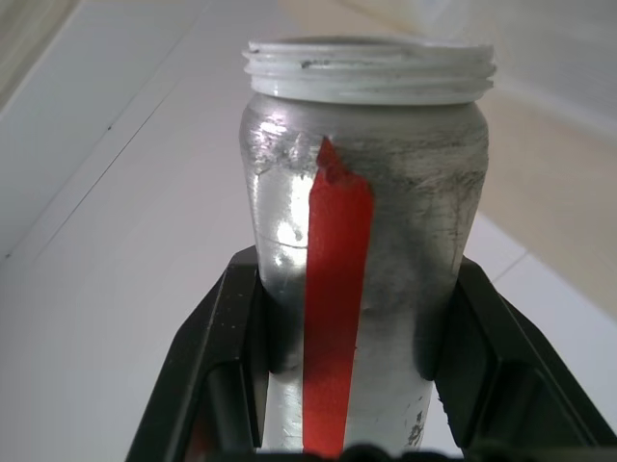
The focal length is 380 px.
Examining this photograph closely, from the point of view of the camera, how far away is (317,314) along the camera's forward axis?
6.6cm

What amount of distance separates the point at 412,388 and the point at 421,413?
1.3cm

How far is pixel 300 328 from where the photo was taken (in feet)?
0.239

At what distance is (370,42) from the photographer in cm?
5.5

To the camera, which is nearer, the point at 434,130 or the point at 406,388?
the point at 434,130

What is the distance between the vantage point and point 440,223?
0.061 m

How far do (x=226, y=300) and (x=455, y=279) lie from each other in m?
0.044

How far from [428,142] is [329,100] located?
0.016 meters

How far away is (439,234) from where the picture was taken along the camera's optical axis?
62 mm

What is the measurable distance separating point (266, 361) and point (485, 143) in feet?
0.193

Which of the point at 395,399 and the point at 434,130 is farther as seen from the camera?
the point at 395,399

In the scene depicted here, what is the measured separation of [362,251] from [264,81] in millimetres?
32

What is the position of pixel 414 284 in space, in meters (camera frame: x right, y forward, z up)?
(0.018, 0.065, -0.009)

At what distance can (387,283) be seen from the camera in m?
0.064

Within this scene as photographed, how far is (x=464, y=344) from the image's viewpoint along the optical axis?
7.1cm

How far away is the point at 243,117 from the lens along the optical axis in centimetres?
6.7

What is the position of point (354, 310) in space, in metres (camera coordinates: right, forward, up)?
(0.008, 0.066, -0.014)

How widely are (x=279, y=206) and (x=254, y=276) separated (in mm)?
19

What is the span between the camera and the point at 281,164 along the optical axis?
0.061m

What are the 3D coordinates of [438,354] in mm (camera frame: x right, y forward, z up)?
(27, 80, -26)

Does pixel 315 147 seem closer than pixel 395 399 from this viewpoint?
Yes
